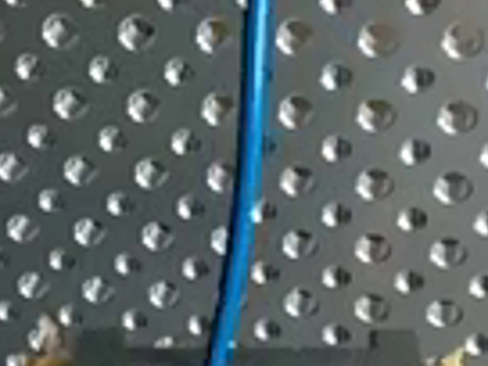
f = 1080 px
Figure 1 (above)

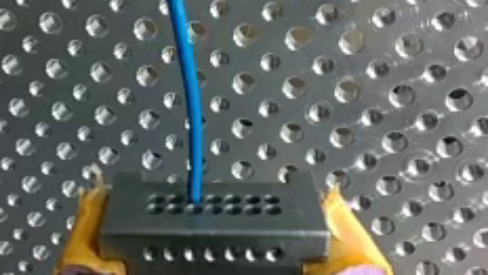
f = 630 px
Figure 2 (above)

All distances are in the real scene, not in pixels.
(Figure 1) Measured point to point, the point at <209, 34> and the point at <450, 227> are 8.1 cm apart.
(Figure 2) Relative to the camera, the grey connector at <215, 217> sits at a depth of 11.8 cm.
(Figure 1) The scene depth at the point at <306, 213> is 29.1 cm.
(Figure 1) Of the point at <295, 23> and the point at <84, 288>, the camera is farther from the point at <84, 288>.
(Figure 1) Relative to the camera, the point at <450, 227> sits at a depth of 28.6 cm.
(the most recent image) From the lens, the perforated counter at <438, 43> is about 23.3 cm away.
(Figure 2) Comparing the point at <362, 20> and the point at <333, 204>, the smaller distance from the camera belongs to the point at <333, 204>.
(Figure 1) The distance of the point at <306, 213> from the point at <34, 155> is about 7.6 cm.
